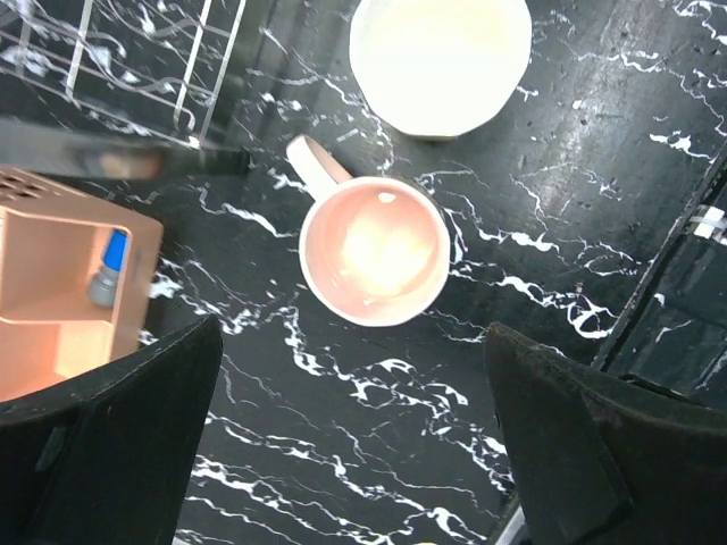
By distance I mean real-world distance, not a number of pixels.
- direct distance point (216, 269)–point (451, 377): 8.4 inches
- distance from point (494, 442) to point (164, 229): 12.9 inches
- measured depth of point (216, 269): 14.8 inches
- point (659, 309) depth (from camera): 12.7 inches
